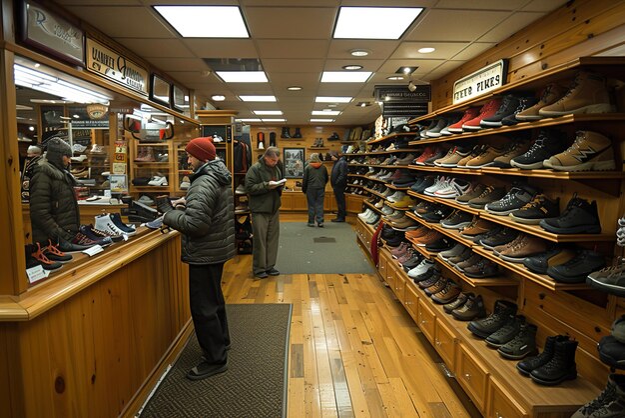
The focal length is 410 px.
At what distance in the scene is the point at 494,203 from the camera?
263cm

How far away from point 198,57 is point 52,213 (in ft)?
8.55

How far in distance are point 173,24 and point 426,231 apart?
2.99 metres

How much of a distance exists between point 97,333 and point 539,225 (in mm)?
2422

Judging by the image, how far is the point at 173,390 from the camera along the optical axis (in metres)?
2.79

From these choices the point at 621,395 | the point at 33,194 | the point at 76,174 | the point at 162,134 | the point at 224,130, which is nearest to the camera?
the point at 621,395

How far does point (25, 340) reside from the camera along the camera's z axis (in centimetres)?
162

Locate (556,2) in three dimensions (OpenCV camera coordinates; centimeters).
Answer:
(159, -135, 267)

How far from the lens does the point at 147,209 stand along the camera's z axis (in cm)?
325

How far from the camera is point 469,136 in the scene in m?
3.12

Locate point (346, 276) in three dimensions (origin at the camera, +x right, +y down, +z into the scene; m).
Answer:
(0.48, 0.94, 5.68)

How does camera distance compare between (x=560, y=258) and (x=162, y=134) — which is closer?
(x=560, y=258)

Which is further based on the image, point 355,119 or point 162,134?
point 355,119

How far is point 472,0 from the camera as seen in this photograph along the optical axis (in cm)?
268

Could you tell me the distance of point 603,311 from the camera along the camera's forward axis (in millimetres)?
2061

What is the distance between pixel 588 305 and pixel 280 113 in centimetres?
819

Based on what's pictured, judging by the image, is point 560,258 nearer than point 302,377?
Yes

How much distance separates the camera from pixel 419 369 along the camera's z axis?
3135mm

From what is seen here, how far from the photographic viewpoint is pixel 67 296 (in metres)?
1.79

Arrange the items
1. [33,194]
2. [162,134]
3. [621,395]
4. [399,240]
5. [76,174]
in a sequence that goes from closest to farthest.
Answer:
[621,395], [33,194], [76,174], [162,134], [399,240]

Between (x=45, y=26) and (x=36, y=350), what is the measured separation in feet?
6.30

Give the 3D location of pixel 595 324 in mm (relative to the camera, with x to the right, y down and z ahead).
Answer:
(1468, 598, 2121)

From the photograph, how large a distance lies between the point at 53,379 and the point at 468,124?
2.90 m
